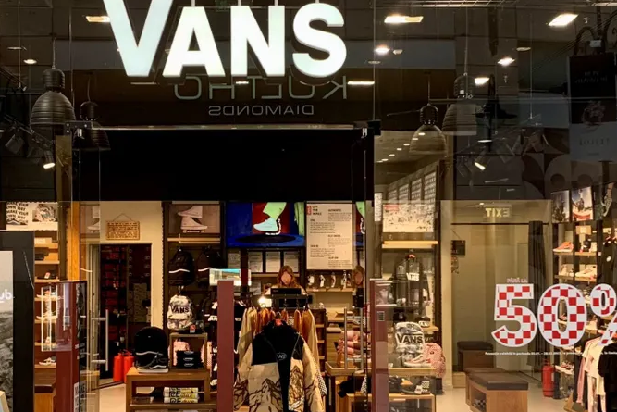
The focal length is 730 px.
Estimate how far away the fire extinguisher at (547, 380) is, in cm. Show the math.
Opposite edges: (548, 363), (548, 397)
Real size ≈ 22.6 cm
Size in pixels = 397 - 363 = 34 px
Depth = focal length * real size / size in pixels = 730 * 22.6 / 34 = 485.2 cm
